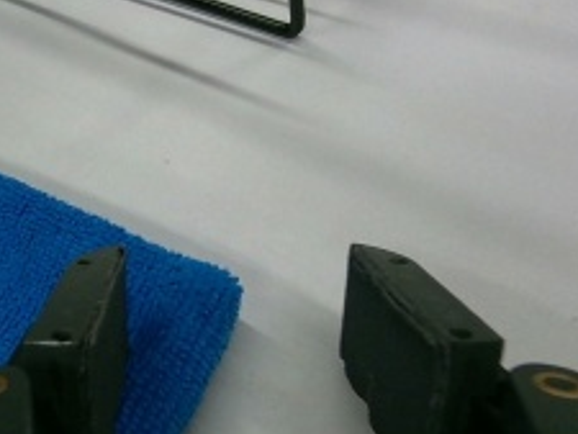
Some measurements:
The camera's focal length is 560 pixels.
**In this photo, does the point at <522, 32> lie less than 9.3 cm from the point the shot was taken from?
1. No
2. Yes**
1

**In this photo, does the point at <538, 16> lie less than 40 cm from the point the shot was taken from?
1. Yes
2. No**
1

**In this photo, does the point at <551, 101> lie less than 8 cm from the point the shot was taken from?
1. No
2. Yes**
1

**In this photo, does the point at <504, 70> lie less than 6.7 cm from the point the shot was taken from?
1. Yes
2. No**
2

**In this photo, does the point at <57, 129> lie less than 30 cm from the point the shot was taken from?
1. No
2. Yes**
2

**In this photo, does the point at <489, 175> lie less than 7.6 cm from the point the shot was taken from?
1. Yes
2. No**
2

